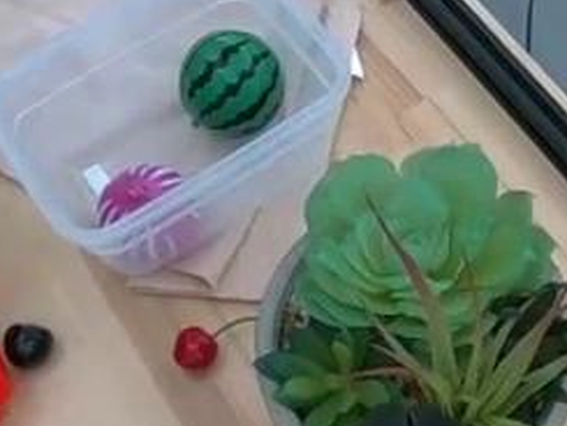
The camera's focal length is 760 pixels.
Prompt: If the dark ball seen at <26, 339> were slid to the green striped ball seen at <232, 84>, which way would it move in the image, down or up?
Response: up

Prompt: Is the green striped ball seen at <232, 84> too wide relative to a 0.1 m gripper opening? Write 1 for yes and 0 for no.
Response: 0

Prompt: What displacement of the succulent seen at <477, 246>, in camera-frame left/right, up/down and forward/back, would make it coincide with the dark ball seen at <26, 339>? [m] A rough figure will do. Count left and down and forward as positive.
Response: +0.22, +0.04, +0.13

